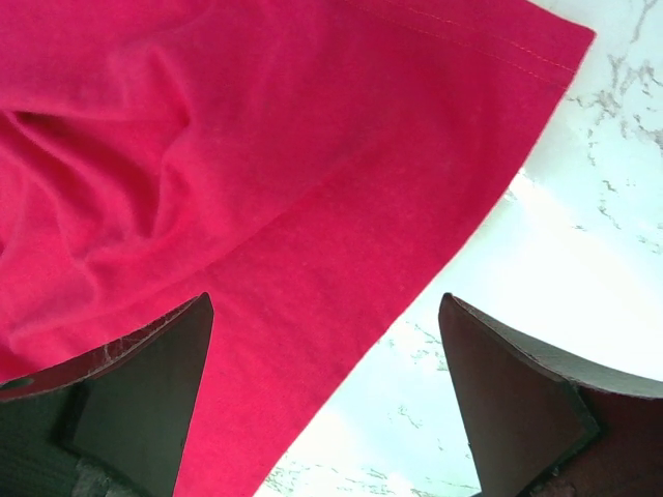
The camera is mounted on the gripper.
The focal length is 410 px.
### What is the projected distance from the fingertips to the red cloth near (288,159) along the approach direction in centimetres? Answer in JSON.
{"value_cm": 8.1}

### Check whether the end effector's approach axis comes within 3 cm of the red cloth. Answer in JSON.
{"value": true}

### What is the distance between the camera and the marble in centimetres? Answer in JSON.
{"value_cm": 18.7}

### The marble is on the left or the right of the end effector? Answer in JSON.
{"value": "right"}

